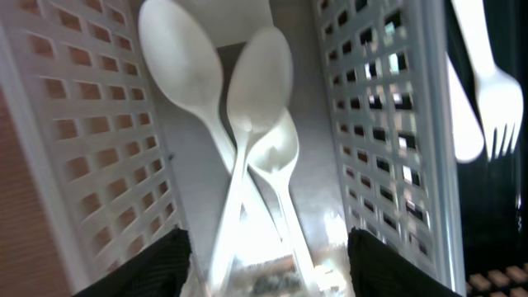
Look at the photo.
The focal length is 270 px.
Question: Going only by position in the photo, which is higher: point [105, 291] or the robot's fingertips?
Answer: The robot's fingertips

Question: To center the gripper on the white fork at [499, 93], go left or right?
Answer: Right

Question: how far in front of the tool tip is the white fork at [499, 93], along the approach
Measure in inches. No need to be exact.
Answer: 3 in

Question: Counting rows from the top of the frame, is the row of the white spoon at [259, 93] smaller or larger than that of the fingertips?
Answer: Smaller

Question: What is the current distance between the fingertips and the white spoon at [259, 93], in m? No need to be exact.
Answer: 0.09 m

